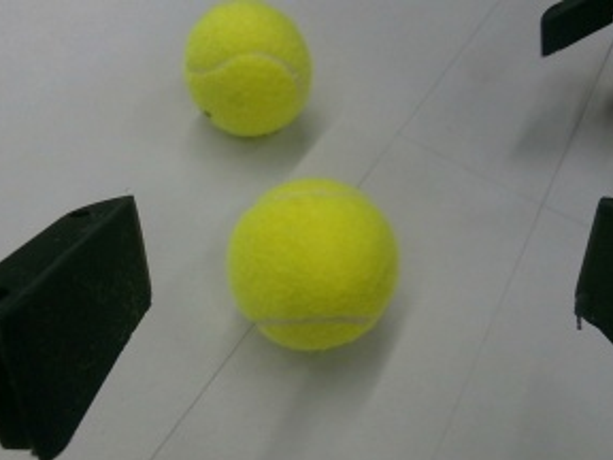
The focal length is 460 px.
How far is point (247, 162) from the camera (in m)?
0.255
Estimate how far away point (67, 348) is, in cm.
7.0
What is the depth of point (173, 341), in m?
0.196
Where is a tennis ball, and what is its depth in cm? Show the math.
Location: (313, 243)
Opposite edges: (312, 179), (312, 350)
Span in pixels = 350 - 179 = 171 px
Real span: about 6.2 cm
Distance = focal length * real span / span in pixels = 460 * 6.2 / 171 = 16.7 cm
